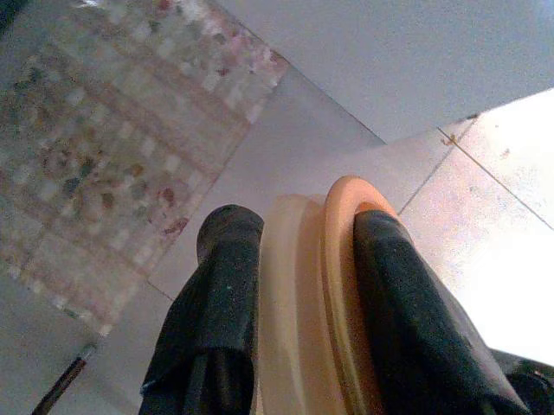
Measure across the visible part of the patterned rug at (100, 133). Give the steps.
Real size ≈ 39.4 cm
Endpoints: (19, 80), (200, 199)
Apparent size = sqrt((200 - 19)^2 + (199 - 80)^2) = 217 px
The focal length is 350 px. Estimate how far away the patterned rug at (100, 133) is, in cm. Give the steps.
Depth = focal length * real size / apparent size = 350 * 39.4 / 217 = 63.5 cm
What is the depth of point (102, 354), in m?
0.679
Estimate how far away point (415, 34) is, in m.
0.343
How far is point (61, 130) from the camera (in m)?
0.642
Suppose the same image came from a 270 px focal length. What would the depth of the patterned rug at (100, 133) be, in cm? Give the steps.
Depth = focal length * real size / apparent size = 270 * 39.4 / 217 = 49.0 cm
